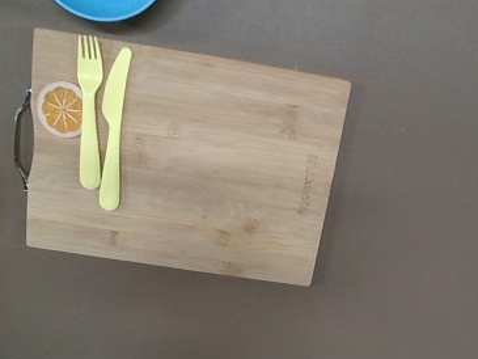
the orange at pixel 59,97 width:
5 cm
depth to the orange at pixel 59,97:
53 cm
